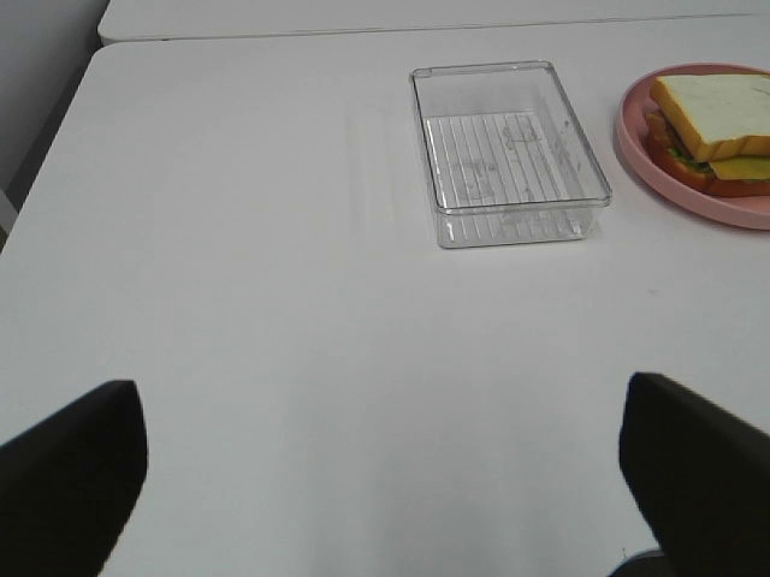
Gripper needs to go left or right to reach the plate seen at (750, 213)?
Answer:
Right.
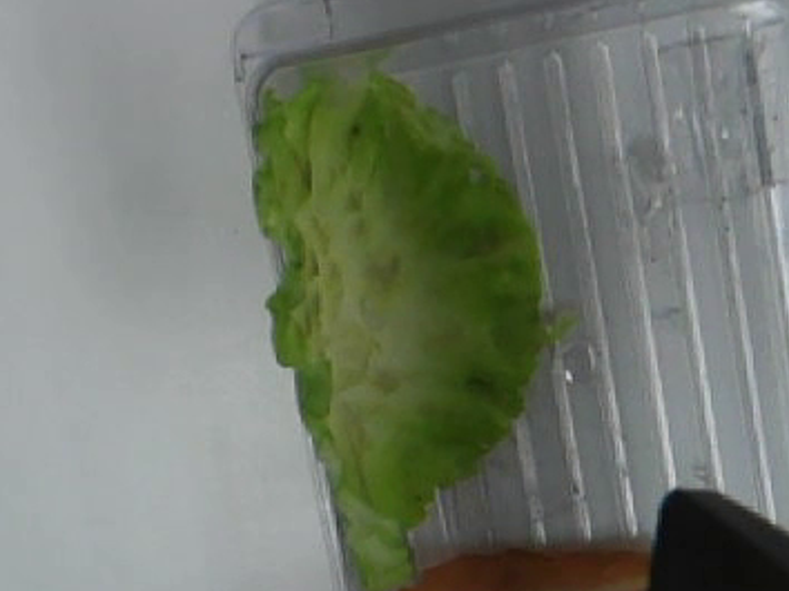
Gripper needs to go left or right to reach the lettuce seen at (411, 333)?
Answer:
Right.
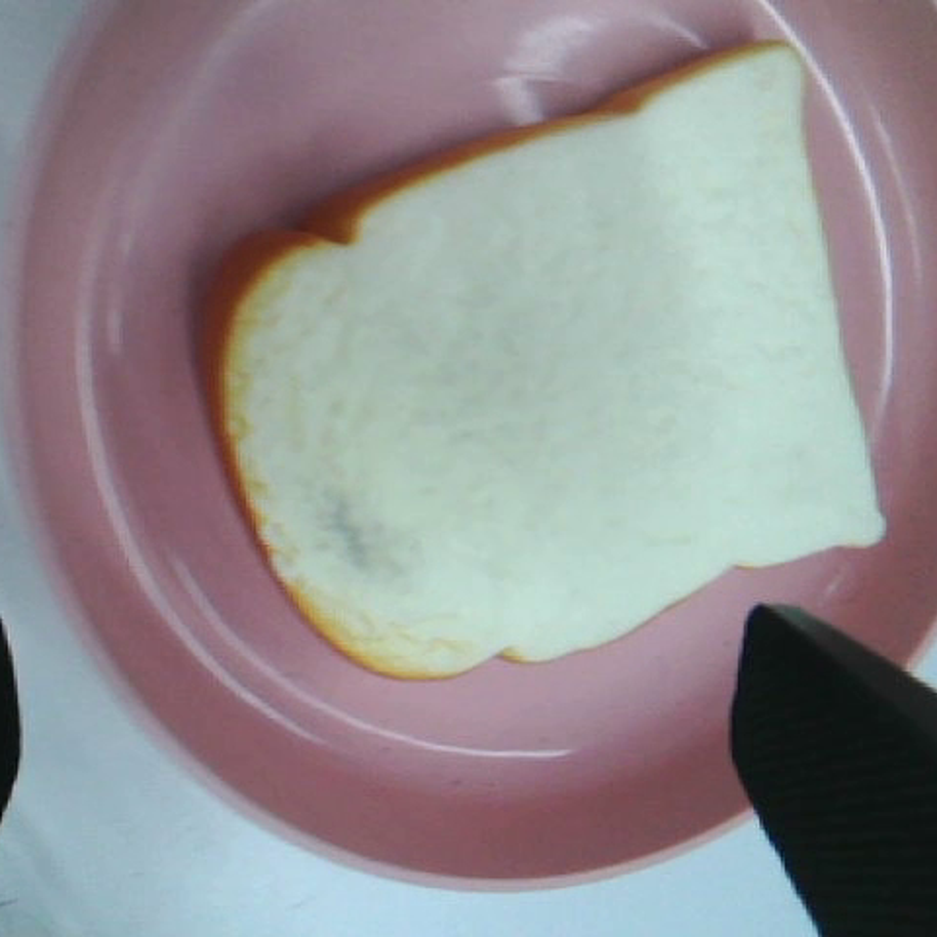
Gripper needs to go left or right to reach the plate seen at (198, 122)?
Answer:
Left.
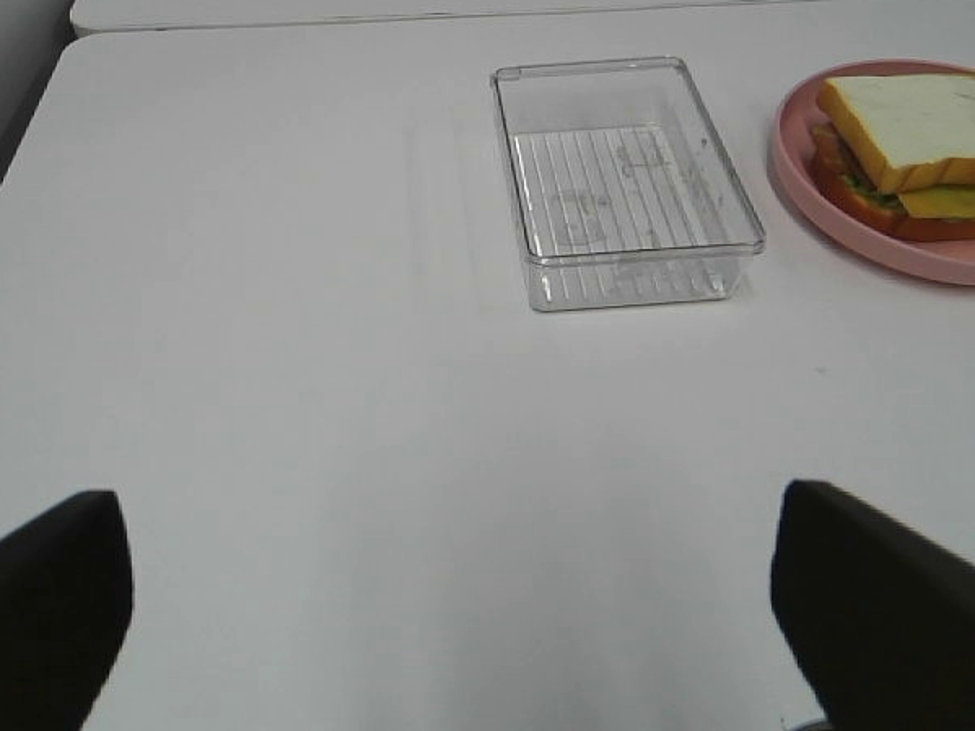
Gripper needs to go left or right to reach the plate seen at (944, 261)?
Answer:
Right.
